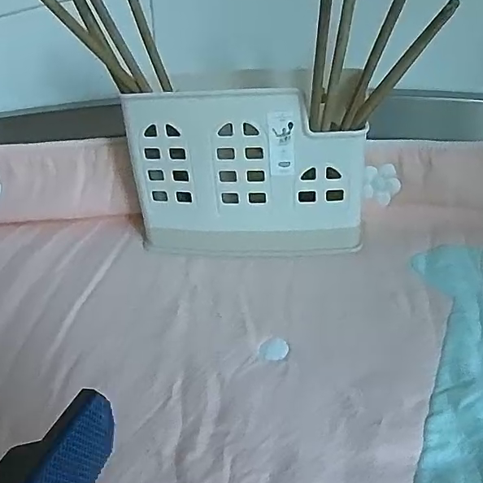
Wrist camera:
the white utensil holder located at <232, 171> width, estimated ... 18.9 centimetres
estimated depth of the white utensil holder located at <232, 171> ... 38.6 centimetres
